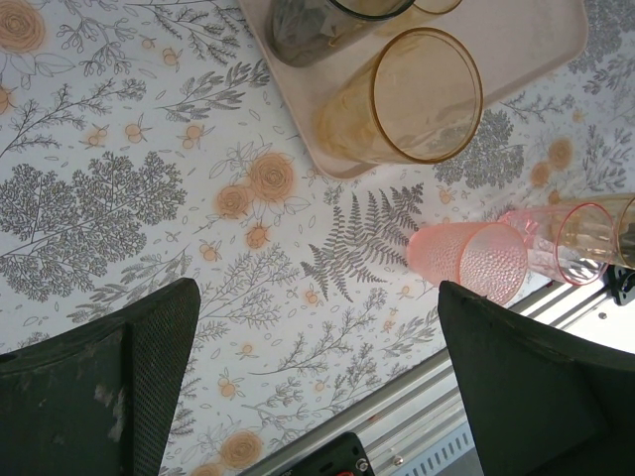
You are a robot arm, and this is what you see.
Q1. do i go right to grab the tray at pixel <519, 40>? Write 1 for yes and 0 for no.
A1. 1

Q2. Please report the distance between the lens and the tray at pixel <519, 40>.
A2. 43.2 cm

